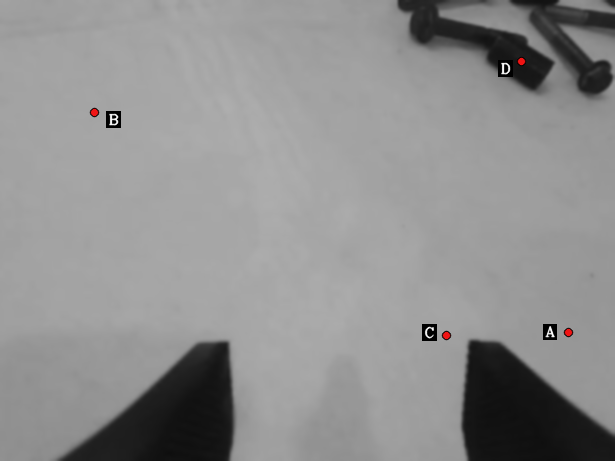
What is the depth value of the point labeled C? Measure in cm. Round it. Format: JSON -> {"answer_cm": 22}
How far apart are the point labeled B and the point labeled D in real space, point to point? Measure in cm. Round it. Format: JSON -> {"answer_cm": 21}
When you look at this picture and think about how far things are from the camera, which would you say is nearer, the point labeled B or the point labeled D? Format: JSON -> {"answer": "point labeled B"}
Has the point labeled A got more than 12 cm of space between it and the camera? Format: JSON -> {"answer": true}
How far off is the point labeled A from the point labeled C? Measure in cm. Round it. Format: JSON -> {"answer_cm": 5}
